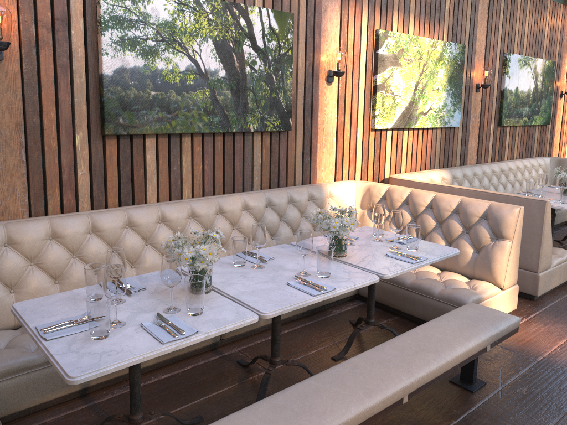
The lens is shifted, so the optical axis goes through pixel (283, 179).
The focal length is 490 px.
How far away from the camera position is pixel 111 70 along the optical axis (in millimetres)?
3209

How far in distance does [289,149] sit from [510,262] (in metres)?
2.00

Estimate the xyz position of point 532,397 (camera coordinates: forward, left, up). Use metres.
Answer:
(2.70, -1.37, -1.20)

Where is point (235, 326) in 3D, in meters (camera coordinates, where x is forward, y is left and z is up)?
(2.01, 0.20, -0.61)

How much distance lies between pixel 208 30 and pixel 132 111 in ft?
2.80

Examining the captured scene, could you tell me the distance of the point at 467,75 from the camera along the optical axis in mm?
6158

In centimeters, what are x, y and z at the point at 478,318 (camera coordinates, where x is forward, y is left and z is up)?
(276, -110, -78)

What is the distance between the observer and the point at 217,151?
3.89 meters

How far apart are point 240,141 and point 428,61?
8.71 feet

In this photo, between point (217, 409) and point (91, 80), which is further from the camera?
point (91, 80)

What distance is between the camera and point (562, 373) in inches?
116

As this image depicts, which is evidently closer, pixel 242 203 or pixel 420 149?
pixel 242 203

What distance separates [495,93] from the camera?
6.67 metres

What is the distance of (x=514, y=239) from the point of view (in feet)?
11.8

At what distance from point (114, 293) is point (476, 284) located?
104 inches

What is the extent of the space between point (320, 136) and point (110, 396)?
2849 millimetres

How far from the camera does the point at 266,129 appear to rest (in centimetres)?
410

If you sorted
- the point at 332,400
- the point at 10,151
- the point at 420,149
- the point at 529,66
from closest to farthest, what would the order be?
the point at 332,400, the point at 10,151, the point at 420,149, the point at 529,66

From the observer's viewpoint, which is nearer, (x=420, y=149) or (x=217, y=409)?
(x=217, y=409)

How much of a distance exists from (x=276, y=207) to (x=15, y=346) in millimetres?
2122

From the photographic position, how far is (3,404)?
7.70ft

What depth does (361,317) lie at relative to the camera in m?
3.36

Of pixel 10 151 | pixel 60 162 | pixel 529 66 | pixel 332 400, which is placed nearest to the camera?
pixel 332 400
